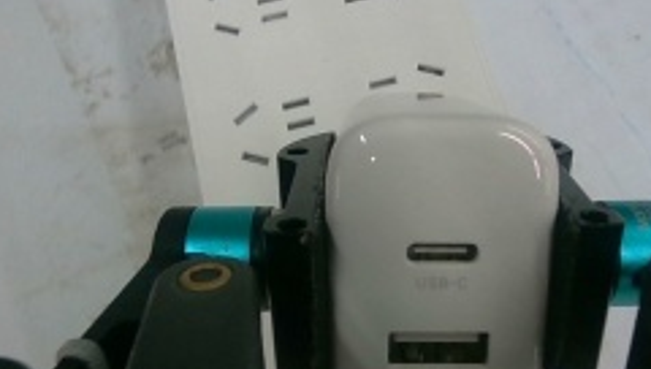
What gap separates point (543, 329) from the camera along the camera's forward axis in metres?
0.091

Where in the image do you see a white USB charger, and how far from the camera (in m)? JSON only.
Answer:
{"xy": [440, 297], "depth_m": 0.088}

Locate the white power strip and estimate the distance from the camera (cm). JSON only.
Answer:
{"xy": [340, 39], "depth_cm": 16.9}

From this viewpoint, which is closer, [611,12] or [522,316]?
[522,316]

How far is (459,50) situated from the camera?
16.6cm

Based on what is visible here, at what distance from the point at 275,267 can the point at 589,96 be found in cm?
14.9

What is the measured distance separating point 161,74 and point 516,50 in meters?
0.120

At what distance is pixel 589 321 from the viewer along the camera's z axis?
0.280 feet

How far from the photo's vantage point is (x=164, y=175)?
19.1cm

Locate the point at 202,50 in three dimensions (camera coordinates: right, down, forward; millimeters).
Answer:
(-34, -38, 172)

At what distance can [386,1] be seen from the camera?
0.172m

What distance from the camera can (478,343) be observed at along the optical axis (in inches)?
3.51

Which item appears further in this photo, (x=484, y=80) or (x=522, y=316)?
(x=484, y=80)

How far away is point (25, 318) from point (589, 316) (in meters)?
0.162

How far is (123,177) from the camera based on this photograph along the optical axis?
0.632ft

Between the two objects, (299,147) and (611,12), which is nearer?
(299,147)

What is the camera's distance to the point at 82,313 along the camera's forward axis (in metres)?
0.180

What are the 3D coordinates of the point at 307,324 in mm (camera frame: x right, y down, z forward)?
(-2, 21, 87)
